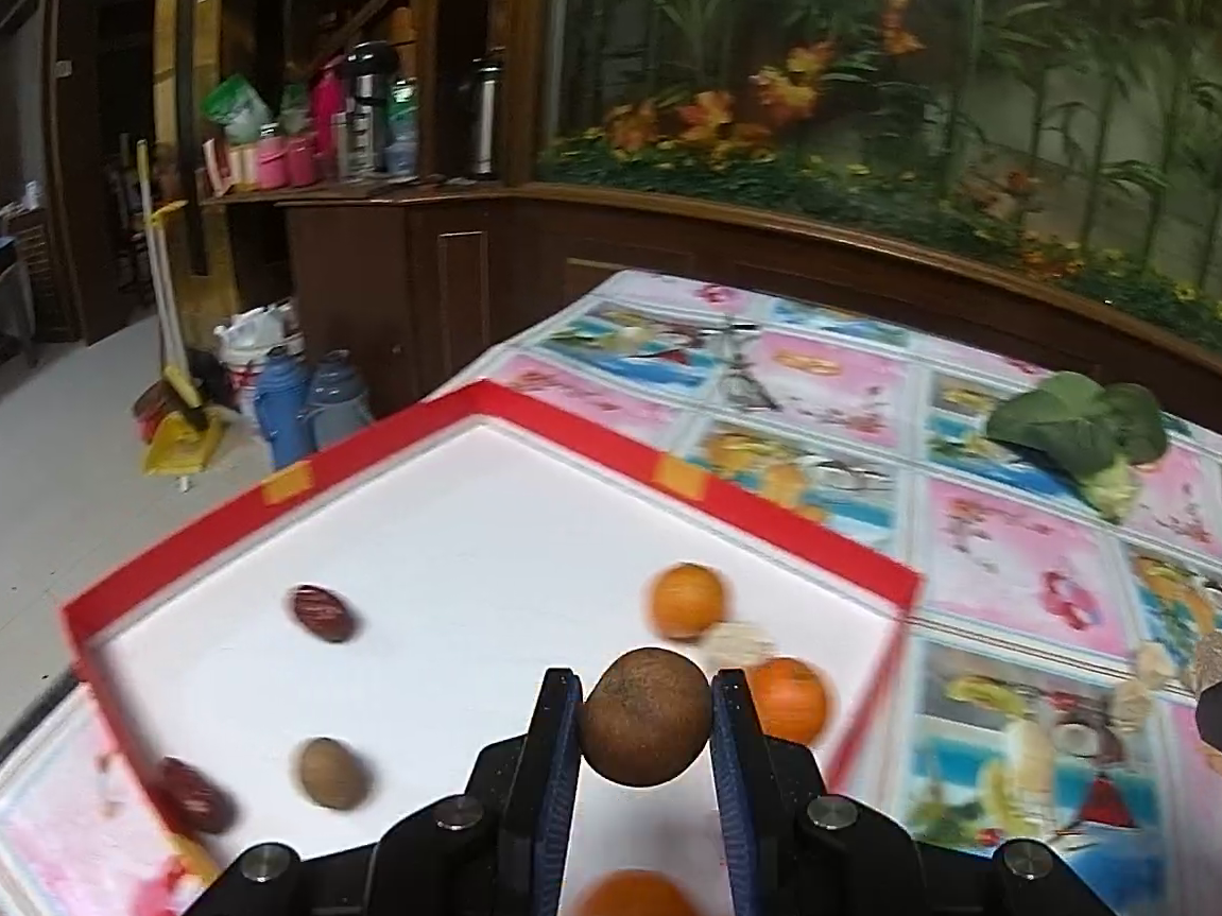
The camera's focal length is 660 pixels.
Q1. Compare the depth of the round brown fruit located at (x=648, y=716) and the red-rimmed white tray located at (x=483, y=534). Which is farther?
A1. The red-rimmed white tray.

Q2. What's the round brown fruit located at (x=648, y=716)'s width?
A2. Approx. 2.2 cm.

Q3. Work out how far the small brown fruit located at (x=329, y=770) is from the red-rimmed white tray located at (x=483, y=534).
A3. Approx. 13.9 cm.

